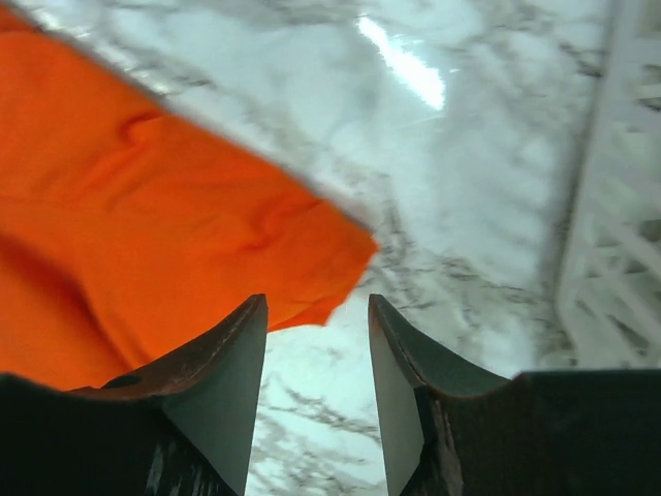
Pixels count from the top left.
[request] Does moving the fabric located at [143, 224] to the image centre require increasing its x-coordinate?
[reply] yes
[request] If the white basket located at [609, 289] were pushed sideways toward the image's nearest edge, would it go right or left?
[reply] right
